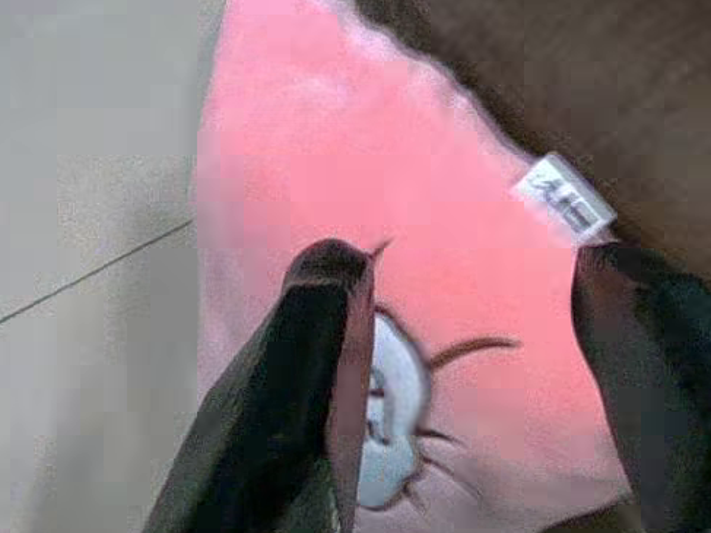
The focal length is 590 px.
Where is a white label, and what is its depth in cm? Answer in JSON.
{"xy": [562, 194], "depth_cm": 20.0}
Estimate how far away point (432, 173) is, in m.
0.208
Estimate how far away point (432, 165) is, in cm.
20.9
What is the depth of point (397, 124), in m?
0.219
